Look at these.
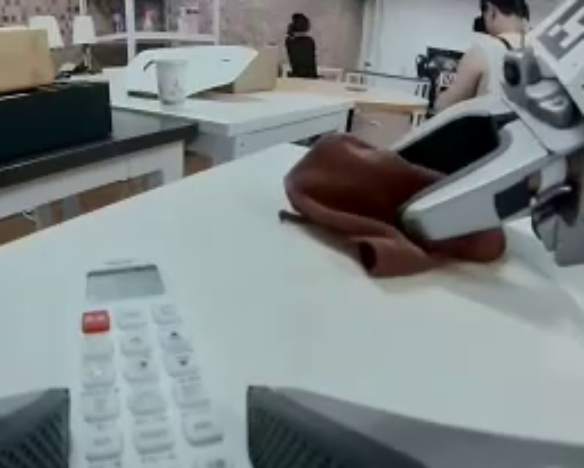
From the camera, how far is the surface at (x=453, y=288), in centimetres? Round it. Its depth is about 22 centimeters.
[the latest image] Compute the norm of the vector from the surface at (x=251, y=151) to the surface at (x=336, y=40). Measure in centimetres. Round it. My estimate is 645 centimeters.
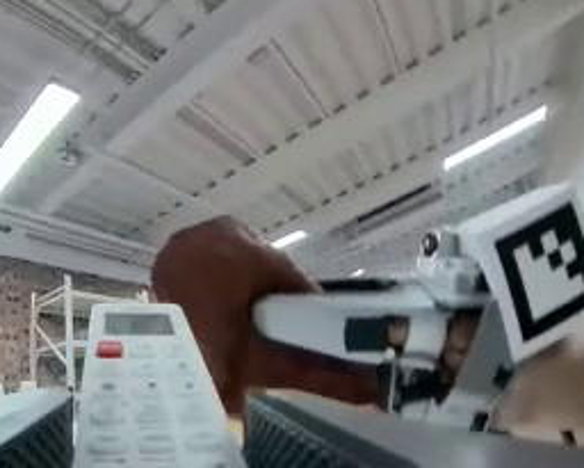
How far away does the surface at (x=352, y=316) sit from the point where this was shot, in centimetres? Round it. Somewhere near 19 centimeters.
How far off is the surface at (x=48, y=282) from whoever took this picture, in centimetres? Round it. Around 279 centimeters.
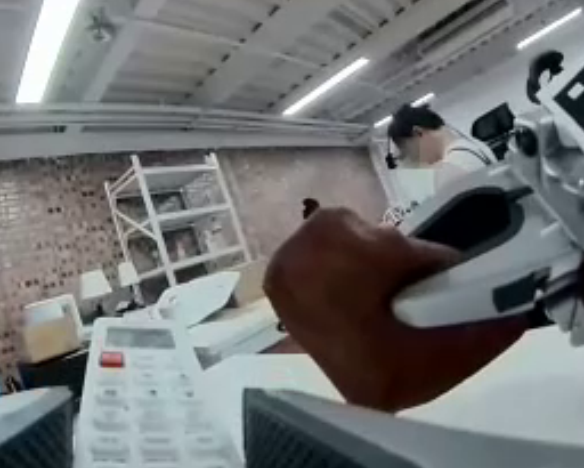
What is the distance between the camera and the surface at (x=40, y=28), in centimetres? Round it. Somewhere near 127 centimeters.
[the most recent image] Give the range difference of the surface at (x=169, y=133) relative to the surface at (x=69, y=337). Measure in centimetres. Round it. It's 316 centimeters farther away.
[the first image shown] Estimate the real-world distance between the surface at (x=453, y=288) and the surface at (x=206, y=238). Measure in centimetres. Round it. It's about 16 centimeters.
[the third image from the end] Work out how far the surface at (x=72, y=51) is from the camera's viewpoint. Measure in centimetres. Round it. Depth: 207 centimeters.
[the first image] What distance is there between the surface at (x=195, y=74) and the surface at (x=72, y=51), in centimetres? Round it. 209 centimeters
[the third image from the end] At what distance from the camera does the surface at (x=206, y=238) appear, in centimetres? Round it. The camera is 22 centimeters from the surface at (x=206, y=238).
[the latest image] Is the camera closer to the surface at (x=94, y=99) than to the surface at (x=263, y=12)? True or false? True.
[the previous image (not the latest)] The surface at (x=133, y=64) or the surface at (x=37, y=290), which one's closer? The surface at (x=133, y=64) is in front.
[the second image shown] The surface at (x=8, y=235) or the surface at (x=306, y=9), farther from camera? The surface at (x=8, y=235) is further away.
